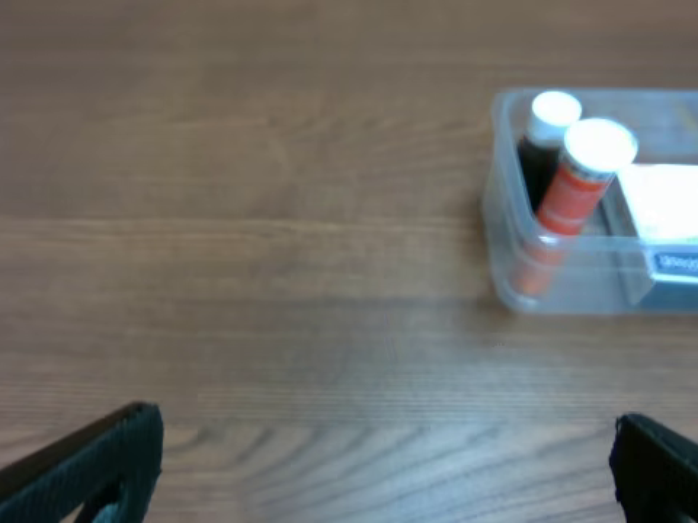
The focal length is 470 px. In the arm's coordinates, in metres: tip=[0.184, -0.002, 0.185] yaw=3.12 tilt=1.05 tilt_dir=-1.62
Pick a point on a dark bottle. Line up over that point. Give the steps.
Dark bottle: at (556, 106)
Where the gripper would land: below the picture
Gap right in the picture ≈ 0.104 m
Gap up in the picture ≈ 0.210 m
Picture right, in the arm's axes = (cos(yaw), sin(yaw)) = (cos(3.12), sin(3.12)) = (-1.000, 0.022)
Picture up, in the arm's axes = (-sin(yaw), cos(yaw)) = (-0.022, -1.000)
Move = gap right × picture right + gap up × picture up = 0.104 × (-1.000, 0.022) + 0.210 × (-0.022, -1.000) = (-0.109, -0.208) m
New position = tip + move = (0.184, -0.002) + (-0.109, -0.208) = (0.075, -0.210) m
Length of the move = √((-0.109)² + (-0.208)²) = 0.235 m
Already lined up (within 0.02 m)? 0.235 ≥ 0.02, so no
